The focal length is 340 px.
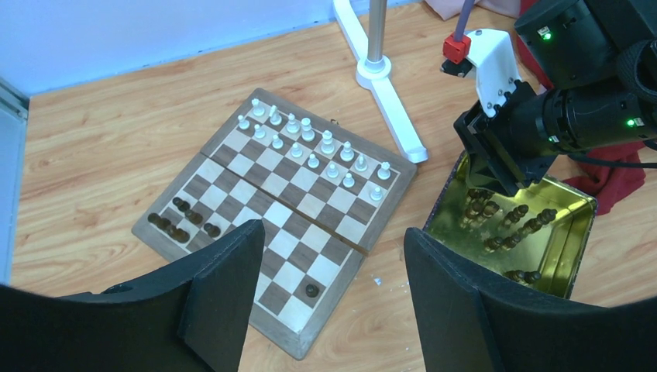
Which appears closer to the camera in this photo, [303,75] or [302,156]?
[302,156]

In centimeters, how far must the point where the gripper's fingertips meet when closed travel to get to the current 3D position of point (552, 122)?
22.7

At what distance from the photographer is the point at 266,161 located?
0.484m

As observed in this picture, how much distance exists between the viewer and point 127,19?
538 mm

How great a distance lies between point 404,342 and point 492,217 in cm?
20.4

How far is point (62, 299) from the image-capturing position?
4.4cm

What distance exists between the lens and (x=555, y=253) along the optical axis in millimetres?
429

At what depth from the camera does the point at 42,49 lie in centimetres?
54.0

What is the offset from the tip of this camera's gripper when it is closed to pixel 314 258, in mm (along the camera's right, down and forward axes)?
(-24, 69, 273)

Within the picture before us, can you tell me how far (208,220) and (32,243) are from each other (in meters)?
0.266

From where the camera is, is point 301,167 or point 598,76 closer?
point 598,76

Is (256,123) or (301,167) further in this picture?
(256,123)

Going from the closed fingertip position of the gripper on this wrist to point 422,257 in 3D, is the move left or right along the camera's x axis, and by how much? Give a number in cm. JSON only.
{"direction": "right", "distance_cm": 3.2}

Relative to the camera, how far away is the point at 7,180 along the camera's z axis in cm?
53.6

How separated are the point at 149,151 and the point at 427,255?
0.537 meters

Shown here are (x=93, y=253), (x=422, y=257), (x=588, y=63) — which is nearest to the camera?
(x=422, y=257)

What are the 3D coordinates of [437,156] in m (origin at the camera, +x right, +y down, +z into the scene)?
(0.155, -0.050, 0.505)

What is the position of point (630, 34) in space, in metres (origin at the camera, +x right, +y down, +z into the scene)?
(0.180, -0.094, 0.201)

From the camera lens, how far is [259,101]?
53.1cm

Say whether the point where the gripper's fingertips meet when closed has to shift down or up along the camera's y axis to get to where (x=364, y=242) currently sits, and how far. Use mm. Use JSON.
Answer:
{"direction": "down", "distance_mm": 50}

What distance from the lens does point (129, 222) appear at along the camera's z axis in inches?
18.96

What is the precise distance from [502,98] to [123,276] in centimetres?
50.7

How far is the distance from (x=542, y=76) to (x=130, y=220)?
676 millimetres

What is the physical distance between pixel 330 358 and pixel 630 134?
361 mm

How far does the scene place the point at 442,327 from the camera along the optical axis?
0.313 feet

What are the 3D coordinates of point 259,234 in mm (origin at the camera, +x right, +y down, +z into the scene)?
(-32, 19, 145)

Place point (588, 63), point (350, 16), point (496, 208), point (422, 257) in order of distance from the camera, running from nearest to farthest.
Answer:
point (422, 257), point (588, 63), point (496, 208), point (350, 16)
